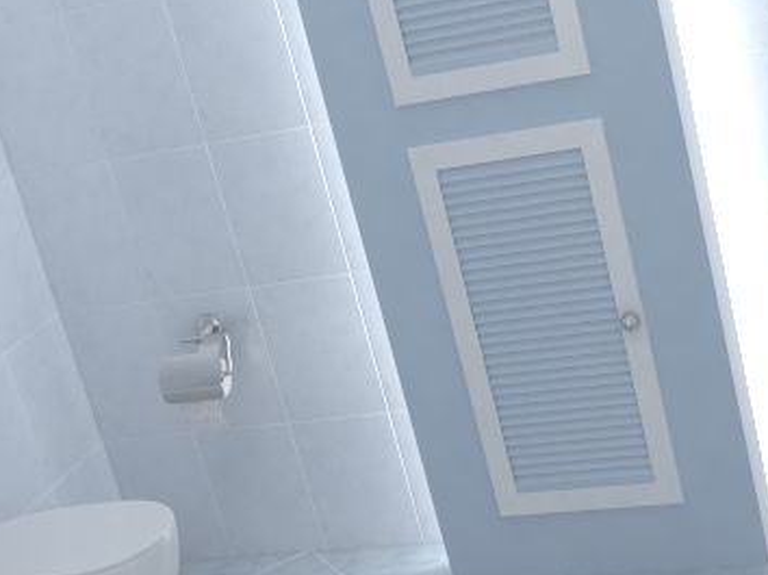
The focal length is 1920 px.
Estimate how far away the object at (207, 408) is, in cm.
432.1
